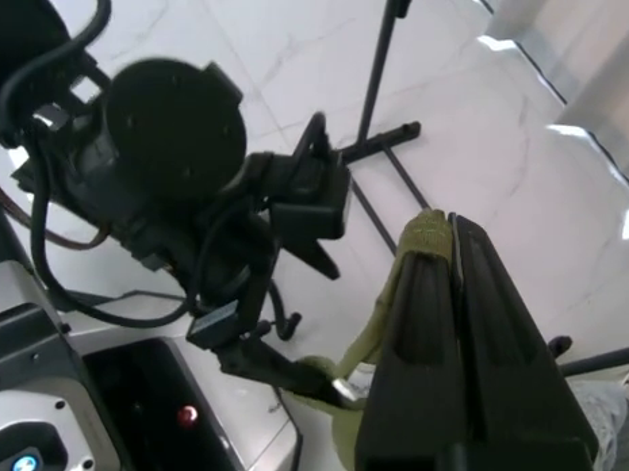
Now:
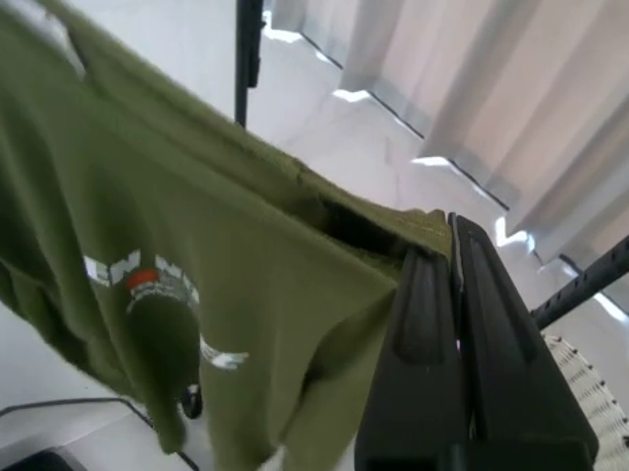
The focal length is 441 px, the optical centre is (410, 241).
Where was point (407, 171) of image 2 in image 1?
[540, 136]
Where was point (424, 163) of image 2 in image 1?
[560, 130]
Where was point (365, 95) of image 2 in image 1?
[512, 45]
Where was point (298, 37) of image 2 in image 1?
out of view
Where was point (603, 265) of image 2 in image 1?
out of view
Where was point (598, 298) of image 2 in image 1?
out of view
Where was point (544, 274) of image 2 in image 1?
out of view
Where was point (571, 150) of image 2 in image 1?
out of view
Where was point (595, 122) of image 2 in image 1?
out of view
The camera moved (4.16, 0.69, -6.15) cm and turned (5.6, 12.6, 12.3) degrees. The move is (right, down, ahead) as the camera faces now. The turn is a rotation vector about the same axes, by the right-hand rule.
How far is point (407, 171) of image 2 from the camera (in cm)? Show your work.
Match in image 1: (540, 136)
Lens distortion: small
Corrected for the turn = (540, 136) rotated by (-5.6, -12.6, -12.3) degrees = (419, 169)
Shift in x = 419 - 407 = 12 px
Pixels from centre = 419 - 410 = 9 px
Depth = (focal length * move right - pixels from centre * move ahead) / shift = (441 * 4.16 - 9 * (-6.15)) / 12 = (1834.56 - (-55.35)) / 12 = 1889.91 / 12 = 157.5 cm
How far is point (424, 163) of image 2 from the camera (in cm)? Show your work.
Match in image 1: (560, 130)
Lens distortion: small
Corrected for the turn = (560, 130) rotated by (-5.6, -12.6, -12.3) degrees = (436, 161)
Shift in x = 436 - 424 = 12 px
Pixels from centre = 436 - 410 = 26 px
Depth = (focal length * move right - pixels from centre * move ahead) / shift = (441 * 4.16 - 26 * (-6.15)) / 12 = (1834.56 - (-159.9)) / 12 = 1994.46 / 12 = 166.2 cm
